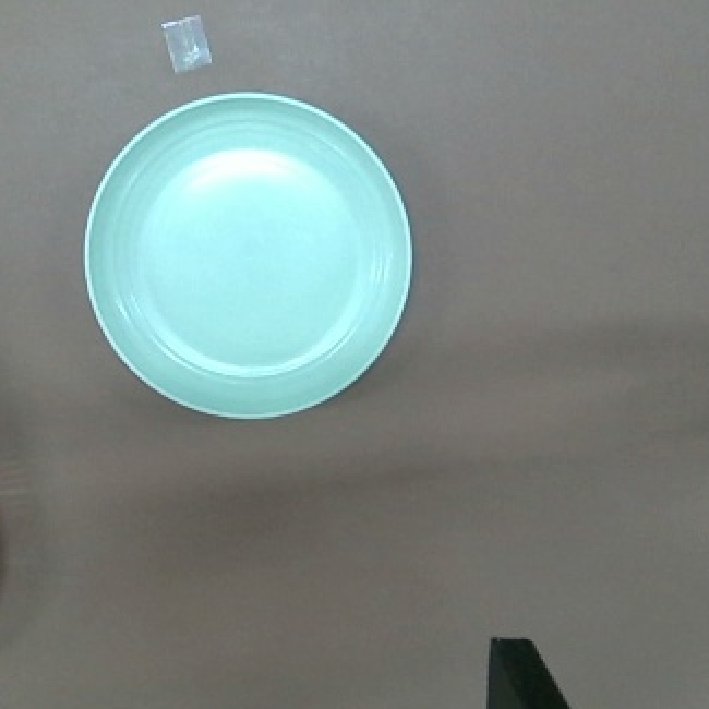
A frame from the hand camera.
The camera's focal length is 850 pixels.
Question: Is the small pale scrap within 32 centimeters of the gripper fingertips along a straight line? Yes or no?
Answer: No.

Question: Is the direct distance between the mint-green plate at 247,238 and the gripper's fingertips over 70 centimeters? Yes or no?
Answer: No.

